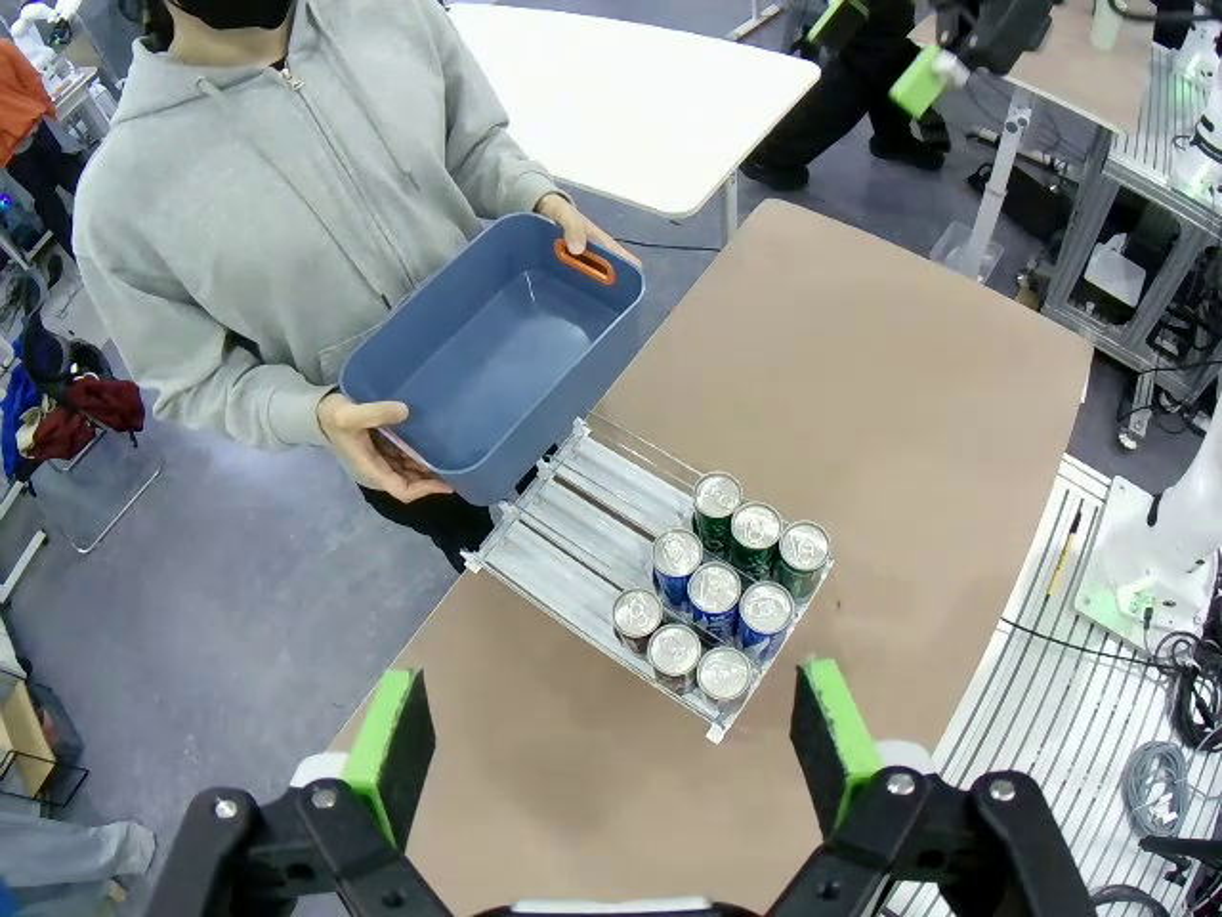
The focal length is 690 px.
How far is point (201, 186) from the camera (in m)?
0.51
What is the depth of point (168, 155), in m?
0.48
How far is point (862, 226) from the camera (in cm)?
222.8
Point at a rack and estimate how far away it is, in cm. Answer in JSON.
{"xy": [569, 543], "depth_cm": 84.4}
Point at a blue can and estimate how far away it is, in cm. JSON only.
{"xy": [715, 587], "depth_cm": 65.1}
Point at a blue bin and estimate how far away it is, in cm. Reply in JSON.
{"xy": [503, 352], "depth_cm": 74.7}
